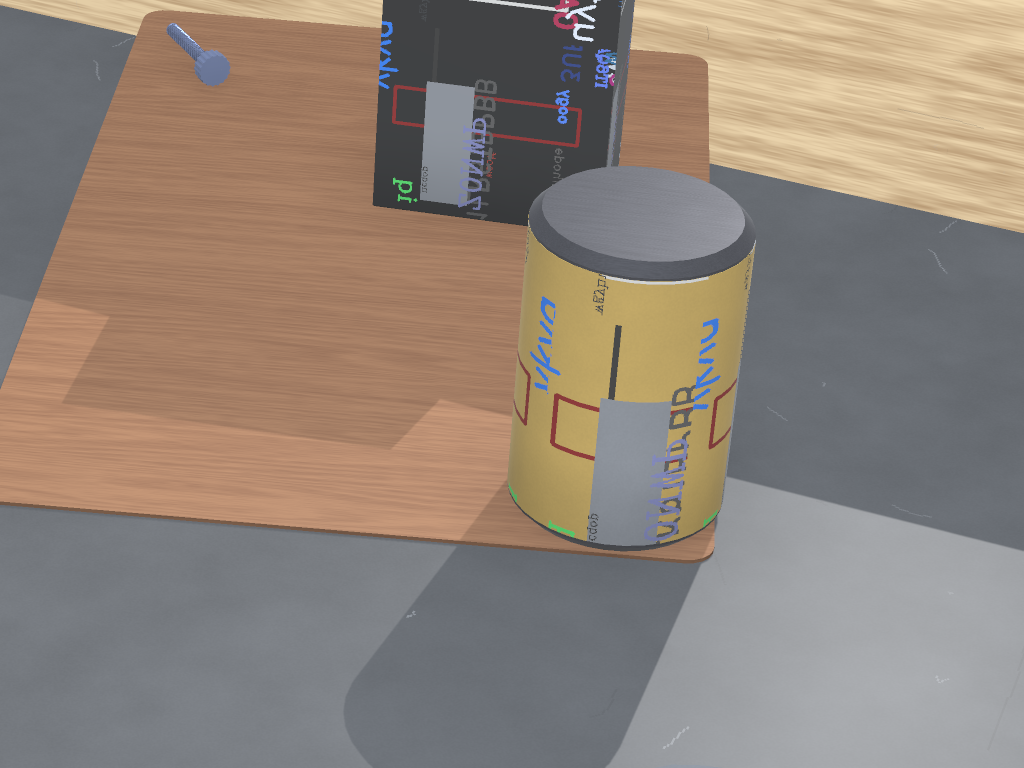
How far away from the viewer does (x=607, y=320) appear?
0.948 m

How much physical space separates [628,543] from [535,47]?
0.799 feet

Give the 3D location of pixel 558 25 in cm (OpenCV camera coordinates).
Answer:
(1.8, -13.7, 114.3)

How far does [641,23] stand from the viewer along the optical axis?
1593 mm

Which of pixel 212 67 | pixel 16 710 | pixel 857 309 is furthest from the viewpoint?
pixel 212 67

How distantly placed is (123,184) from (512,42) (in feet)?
0.559

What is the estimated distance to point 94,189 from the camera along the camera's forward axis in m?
1.192

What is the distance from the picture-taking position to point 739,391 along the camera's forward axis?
1.094 metres

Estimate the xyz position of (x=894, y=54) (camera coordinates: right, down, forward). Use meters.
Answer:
(0.198, -0.171, 1.551)

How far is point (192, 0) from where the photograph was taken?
1684mm

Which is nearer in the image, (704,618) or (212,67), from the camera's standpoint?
(704,618)

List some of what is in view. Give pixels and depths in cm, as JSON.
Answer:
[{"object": "bolt", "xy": [206, 61], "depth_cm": 127.2}]

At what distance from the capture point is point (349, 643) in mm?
944

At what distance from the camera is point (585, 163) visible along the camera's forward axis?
117.1cm

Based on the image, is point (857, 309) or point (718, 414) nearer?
point (718, 414)

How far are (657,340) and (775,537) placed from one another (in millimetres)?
100

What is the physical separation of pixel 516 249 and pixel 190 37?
0.700 feet

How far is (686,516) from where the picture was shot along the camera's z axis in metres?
0.993
